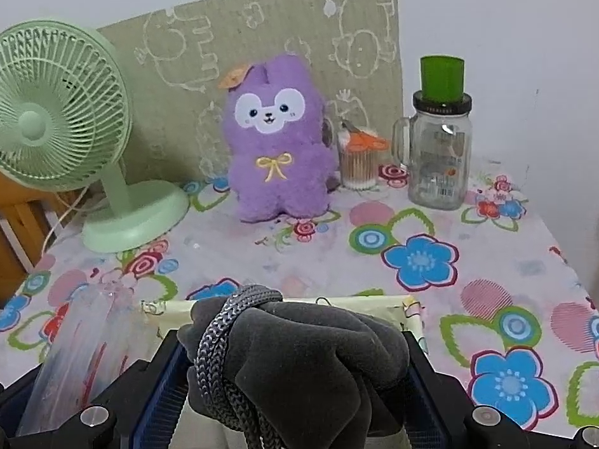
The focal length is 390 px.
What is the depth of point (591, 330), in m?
0.28
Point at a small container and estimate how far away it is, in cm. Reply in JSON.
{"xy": [436, 147], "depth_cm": 42.4}
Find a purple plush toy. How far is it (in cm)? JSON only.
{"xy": [280, 169], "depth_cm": 46.7}
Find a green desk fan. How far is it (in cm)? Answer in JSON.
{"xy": [47, 92], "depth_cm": 32.7}
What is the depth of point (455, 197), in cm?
44.7
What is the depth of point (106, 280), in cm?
44.7
